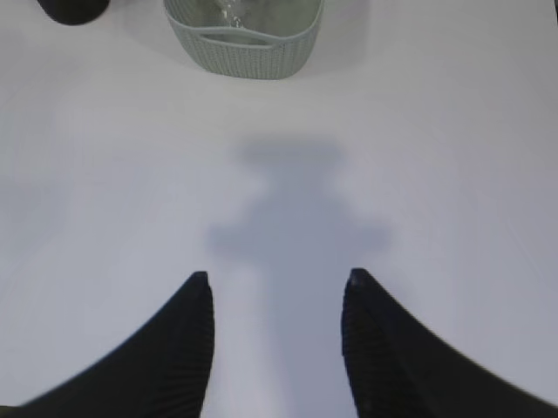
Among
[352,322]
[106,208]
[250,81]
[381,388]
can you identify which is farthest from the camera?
[250,81]

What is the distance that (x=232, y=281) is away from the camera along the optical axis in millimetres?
412

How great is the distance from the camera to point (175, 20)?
383 millimetres

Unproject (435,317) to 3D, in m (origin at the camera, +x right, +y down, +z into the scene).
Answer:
(0.146, 0.118, 0.406)

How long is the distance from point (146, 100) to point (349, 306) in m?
0.41

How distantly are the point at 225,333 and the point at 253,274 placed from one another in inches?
2.34

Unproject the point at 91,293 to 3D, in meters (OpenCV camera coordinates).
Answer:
(-0.178, 0.095, 0.406)

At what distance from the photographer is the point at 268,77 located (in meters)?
0.46

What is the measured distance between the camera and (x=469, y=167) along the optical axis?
1.473 ft

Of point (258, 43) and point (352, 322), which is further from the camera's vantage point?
point (258, 43)

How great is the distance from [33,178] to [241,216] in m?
0.21

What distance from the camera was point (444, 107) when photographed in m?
0.47

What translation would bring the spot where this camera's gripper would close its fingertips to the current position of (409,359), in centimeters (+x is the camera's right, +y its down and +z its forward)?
(2.4, 0.4, -4.6)

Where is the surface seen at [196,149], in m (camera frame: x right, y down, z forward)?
(-0.088, -0.045, 0.448)

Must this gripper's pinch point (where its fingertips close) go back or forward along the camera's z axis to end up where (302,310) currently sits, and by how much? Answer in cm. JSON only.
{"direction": "forward", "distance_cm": 28.4}

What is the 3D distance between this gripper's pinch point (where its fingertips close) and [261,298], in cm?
29.7

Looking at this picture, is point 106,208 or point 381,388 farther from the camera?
point 106,208

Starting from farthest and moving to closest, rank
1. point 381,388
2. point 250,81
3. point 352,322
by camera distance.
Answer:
point 250,81, point 352,322, point 381,388

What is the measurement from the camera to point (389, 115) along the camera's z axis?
0.46 metres

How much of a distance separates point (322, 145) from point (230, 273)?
0.16 meters

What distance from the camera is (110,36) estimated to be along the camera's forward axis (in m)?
0.48

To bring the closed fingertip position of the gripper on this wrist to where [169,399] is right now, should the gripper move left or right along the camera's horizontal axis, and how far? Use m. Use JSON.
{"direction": "left", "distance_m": 0.019}

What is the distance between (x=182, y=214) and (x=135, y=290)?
84 mm

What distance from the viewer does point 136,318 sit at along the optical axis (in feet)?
1.31

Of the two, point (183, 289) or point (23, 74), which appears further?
point (23, 74)

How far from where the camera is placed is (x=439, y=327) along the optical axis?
0.40 meters

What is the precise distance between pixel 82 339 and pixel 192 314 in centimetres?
35.8
